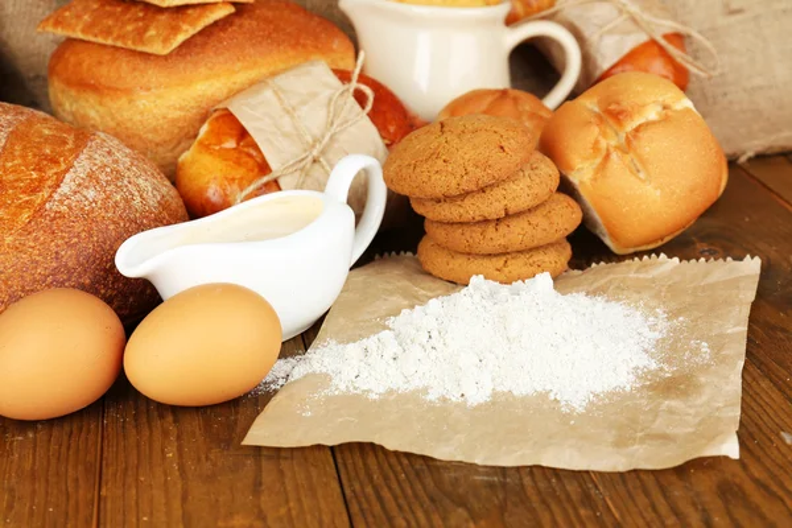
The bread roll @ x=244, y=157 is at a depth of 0.644 meters.
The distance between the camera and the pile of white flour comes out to 0.538 meters.
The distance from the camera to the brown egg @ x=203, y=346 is 0.498 meters.
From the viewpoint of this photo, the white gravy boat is 0.547 meters away.
